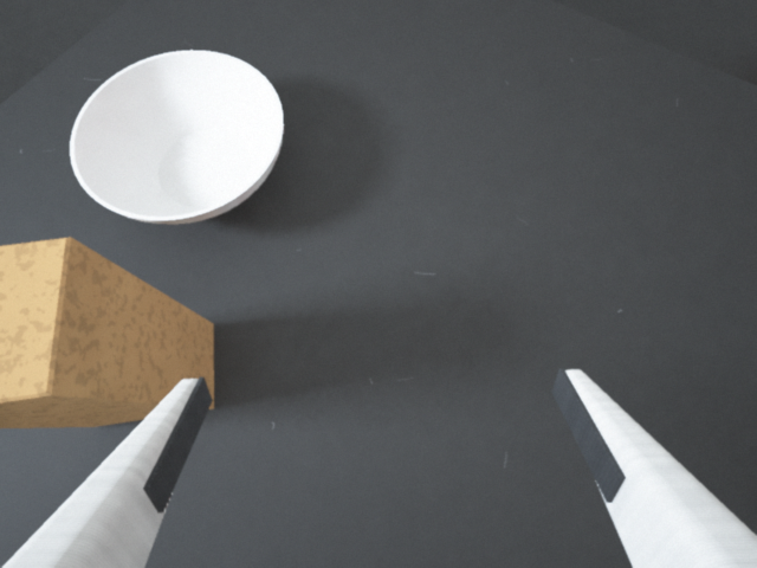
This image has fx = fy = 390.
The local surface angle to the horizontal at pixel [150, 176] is 39°.
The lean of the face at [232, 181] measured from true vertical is 90°.
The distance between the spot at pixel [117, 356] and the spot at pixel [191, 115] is 17.8 cm.
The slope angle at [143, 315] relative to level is 90°.
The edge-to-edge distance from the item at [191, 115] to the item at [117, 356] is 4.3 cm.
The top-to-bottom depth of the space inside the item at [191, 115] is 3.4 cm.
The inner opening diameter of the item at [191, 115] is 10.7 cm.
